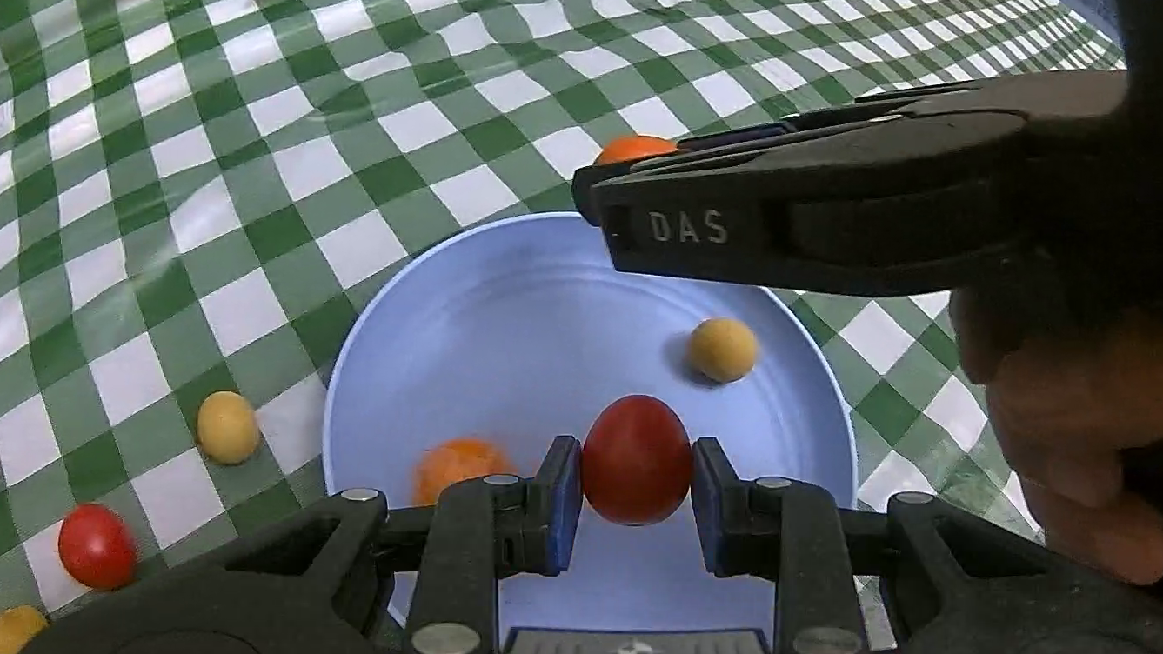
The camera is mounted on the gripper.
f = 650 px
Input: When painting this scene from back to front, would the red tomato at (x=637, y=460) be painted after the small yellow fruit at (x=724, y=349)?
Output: yes
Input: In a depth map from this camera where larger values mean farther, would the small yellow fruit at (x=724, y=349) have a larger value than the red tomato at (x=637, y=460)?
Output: yes
